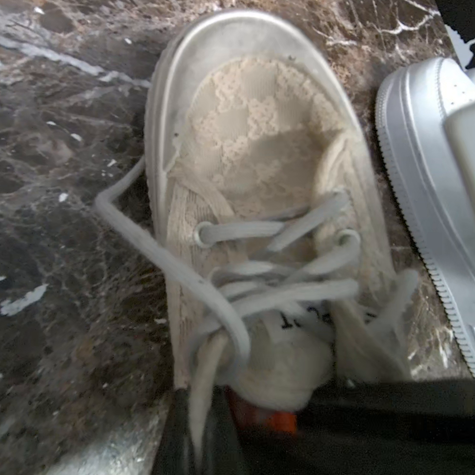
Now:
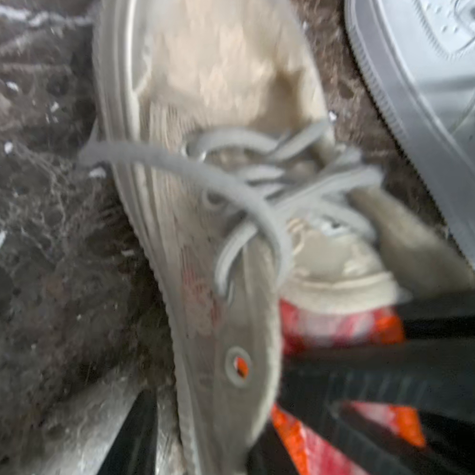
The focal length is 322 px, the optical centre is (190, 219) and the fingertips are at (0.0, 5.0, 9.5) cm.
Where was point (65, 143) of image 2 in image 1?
[116, 200]
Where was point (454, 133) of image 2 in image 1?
[469, 244]
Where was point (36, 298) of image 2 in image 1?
[66, 360]
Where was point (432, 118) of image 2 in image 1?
[449, 224]
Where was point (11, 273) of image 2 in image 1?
[46, 329]
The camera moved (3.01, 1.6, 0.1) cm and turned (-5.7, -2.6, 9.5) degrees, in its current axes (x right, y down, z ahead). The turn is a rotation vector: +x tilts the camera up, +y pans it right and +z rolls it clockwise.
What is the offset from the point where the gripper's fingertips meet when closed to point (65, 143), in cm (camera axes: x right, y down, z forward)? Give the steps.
Same point in image 1: (116, 200)
Lens distortion: small
Corrected for the turn = (116, 200) rotated by (5.7, 2.6, -9.5) degrees = (126, 179)
Parallax in x = 126 − 65 = 61 px
Pixels from centre = 126 − 190 = -64 px
Depth = (focal length × move right − pixels from centre × move ahead) / parallax = (322 × 3.01 − (-64) × 0.1) / 61 = (969.22 − (-6.4)) / 61 = 975.62 / 61 = 16.0 cm
Right of the camera ≈ -6.2 cm
Down from the camera ≈ -3.6 cm
Offset = (right, down, depth) − fingertips = (-6.2, -3.6, 16.0) − (0.0, 5.0, 9.5) = (-6.2, -8.6, 6.5) cm
Between the fingers? no
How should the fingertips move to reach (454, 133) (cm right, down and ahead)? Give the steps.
Same point in image 1: (469, 244)
Lens distortion: small
Corrected for the turn = (469, 244) rotated by (5.7, 2.6, -9.5) degrees = (495, 163)
Parallax in x = 495 − 454 = 41 px
Pixels from centre = 495 − 190 = 305 px
Depth = (focal length × move right − pixels from centre × move ahead) / parallax = (322 × 3.01 − 305 × 0.1) / 41 = (969.22 − 30.5) / 41 = 938.72 / 41 = 22.9 cm
Right of the camera ≈ 18.9 cm
Down from the camera ≈ -5.8 cm
Offset = (right, down, depth) − fingertips = (18.9, -5.8, 22.9) − (0.0, 5.0, 9.5) = (18.9, -10.8, 13.4) cm
Between the fingers? no
